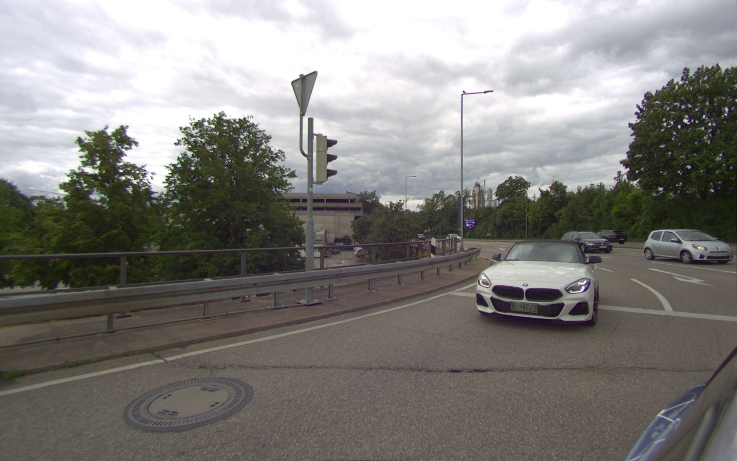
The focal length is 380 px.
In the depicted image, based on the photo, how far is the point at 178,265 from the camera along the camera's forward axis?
19.0m

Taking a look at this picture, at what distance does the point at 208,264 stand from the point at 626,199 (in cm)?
5104

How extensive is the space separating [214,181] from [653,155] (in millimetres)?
40979

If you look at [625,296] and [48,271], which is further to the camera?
[48,271]

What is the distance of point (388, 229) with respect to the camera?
45661mm

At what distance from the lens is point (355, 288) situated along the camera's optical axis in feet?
30.0

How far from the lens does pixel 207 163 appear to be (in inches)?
762

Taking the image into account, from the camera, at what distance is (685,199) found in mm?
37080

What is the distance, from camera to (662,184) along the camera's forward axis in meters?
40.7

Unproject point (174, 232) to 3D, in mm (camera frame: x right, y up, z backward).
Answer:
(-9991, -326, -20125)

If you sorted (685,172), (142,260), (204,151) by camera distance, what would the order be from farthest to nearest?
(685,172) > (142,260) > (204,151)

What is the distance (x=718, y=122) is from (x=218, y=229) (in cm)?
4100

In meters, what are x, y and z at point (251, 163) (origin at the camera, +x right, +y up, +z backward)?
(-7.03, 3.77, -23.86)

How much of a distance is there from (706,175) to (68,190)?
46990 millimetres

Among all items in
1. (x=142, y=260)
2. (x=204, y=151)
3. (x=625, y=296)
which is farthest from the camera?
(x=142, y=260)

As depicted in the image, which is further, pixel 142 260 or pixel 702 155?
pixel 702 155

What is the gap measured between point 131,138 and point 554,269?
25.5 m

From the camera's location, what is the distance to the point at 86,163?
75.4ft

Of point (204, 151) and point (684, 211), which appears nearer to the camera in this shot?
point (204, 151)

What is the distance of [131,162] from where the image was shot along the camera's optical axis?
928 inches

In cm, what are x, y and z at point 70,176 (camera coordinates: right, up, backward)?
(-1579, 257, -2048)

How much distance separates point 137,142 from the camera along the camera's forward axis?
23763mm

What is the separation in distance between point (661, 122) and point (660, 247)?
25798mm
